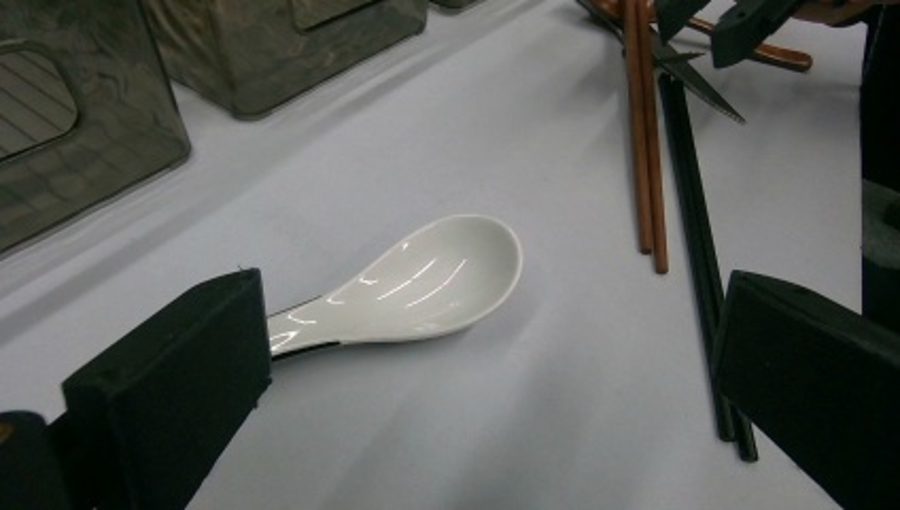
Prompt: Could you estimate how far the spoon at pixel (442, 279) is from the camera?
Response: 16.1 cm

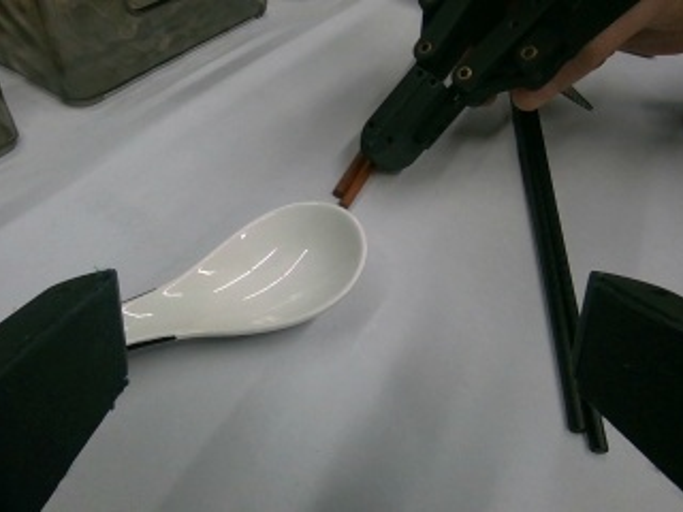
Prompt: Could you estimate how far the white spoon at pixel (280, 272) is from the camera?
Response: 15.4 cm

